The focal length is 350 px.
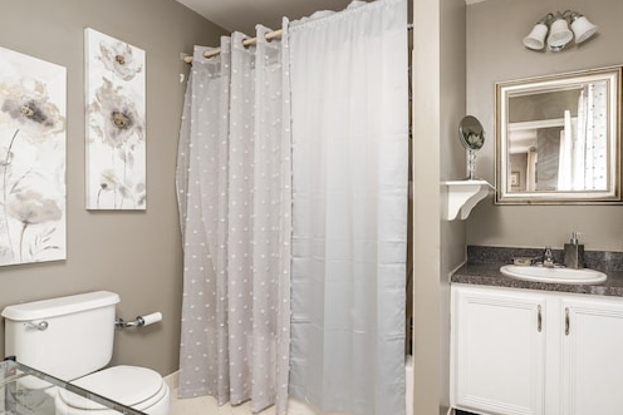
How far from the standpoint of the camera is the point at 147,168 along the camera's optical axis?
2.27 meters

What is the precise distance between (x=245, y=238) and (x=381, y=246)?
2.90 ft

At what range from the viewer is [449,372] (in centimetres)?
181

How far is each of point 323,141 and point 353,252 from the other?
25.0 inches

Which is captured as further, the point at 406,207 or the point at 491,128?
the point at 491,128

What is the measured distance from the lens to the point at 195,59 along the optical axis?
240cm

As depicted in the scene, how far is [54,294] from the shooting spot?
184 centimetres

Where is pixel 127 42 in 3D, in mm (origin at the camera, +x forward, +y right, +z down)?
(2159, -1062, -970)

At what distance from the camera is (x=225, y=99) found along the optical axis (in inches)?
89.4

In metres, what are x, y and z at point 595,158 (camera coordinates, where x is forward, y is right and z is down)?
(1.98, 1.75, -0.30)

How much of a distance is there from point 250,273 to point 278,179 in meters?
0.61

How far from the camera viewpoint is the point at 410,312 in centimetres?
188

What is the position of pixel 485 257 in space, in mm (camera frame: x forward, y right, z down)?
(2270, 1195, 343)

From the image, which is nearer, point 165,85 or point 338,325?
point 338,325

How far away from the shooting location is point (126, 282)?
215 cm

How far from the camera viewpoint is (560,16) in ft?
6.64

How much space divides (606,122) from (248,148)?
7.19 feet

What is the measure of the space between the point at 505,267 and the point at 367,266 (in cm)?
88

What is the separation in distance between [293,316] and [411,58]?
1597 millimetres

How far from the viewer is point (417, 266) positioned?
165cm
